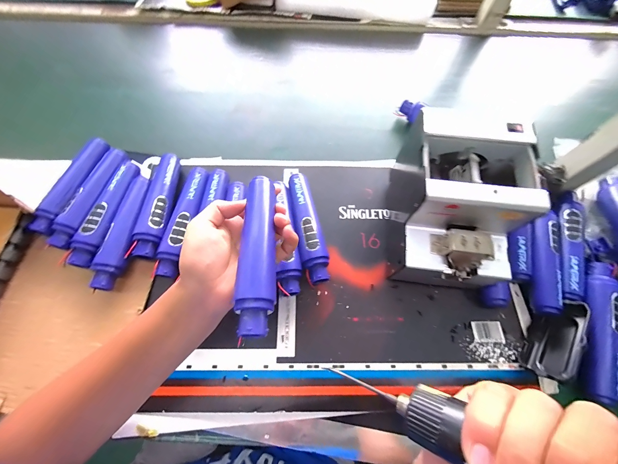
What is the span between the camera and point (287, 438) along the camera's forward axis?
0.314 meters

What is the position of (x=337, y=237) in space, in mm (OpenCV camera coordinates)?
(45, 8, 410)

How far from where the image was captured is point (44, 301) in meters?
0.364

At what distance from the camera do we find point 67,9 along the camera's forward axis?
605mm

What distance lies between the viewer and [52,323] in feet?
1.147

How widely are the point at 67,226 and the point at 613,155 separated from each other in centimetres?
73.7

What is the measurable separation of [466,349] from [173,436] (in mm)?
380

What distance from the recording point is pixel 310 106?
1.740 ft

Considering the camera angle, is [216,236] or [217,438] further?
[217,438]

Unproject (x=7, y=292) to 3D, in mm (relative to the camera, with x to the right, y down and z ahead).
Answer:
(-417, 83, 362)

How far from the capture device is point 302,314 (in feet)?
1.197

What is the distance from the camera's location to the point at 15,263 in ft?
1.247

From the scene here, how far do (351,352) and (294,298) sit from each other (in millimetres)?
104

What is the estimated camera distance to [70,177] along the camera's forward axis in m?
0.404

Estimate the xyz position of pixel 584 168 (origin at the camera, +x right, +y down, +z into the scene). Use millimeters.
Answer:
(381, -88, 363)

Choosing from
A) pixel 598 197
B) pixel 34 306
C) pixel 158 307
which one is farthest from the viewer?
pixel 598 197

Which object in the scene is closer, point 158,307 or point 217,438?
point 158,307

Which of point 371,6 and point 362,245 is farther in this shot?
point 371,6

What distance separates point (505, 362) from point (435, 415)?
25.5 centimetres

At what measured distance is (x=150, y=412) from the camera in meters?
0.314

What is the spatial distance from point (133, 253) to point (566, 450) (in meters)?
0.432

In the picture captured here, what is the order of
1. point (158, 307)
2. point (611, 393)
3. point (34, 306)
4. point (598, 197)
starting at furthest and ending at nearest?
point (598, 197), point (34, 306), point (611, 393), point (158, 307)

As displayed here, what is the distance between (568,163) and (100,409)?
2.144ft
